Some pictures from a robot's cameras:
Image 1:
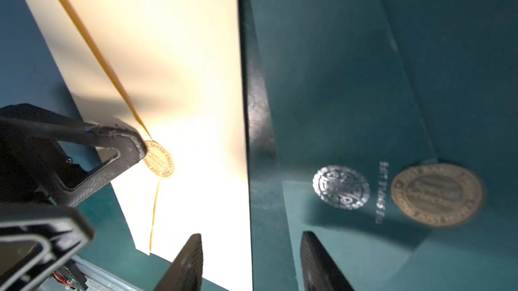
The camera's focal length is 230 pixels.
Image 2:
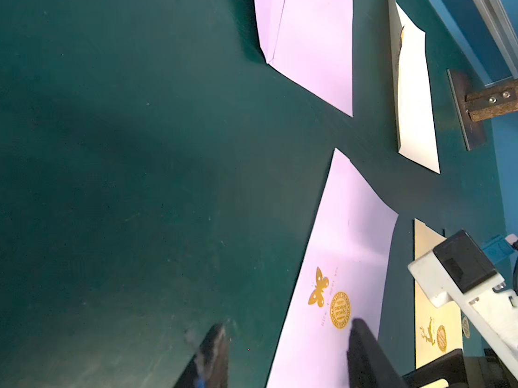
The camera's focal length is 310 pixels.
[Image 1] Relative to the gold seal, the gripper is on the right.
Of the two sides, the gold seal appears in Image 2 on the right.
